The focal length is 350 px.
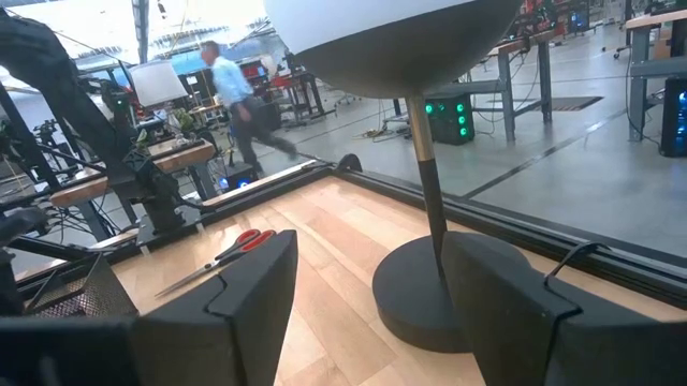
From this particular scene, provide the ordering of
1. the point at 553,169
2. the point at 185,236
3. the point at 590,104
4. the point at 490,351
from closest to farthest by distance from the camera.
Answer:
the point at 490,351, the point at 185,236, the point at 553,169, the point at 590,104

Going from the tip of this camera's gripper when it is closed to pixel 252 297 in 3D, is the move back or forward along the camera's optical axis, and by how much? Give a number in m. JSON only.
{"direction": "back", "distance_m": 0.043}

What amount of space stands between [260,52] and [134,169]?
468.4cm

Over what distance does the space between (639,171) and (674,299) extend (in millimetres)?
2492

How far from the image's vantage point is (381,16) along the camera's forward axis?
20.5 centimetres

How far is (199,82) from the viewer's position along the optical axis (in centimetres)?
437.5

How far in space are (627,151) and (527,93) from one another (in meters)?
1.565

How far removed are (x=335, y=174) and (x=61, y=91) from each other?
52.8 cm

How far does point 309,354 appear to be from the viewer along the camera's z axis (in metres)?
0.334

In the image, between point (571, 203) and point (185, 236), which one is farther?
point (571, 203)

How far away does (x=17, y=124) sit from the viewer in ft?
5.131

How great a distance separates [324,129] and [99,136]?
4.618m

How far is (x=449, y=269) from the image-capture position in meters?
0.108

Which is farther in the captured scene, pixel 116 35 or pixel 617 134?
pixel 116 35

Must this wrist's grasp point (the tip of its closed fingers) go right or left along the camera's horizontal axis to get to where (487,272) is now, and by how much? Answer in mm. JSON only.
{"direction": "right", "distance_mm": 24}

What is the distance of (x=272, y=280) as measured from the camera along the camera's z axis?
0.076 m

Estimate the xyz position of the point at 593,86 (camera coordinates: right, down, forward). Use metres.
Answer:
(3.047, -1.289, 4.190)

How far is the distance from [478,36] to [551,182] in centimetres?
246.2

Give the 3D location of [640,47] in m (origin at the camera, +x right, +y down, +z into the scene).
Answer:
(2.070, -1.005, 2.395)

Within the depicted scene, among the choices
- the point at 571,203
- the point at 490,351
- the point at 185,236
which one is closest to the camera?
the point at 490,351

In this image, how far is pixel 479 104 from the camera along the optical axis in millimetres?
3970

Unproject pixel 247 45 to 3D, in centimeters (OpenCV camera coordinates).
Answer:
(-130.1, -200.2, 472.9)

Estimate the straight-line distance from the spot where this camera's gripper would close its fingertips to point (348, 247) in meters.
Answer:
0.404

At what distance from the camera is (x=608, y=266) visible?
32.6cm

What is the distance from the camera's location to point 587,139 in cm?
282.7

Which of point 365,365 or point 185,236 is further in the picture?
point 185,236

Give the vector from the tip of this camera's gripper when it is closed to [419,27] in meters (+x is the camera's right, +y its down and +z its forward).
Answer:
(0.035, -0.117, 0.098)
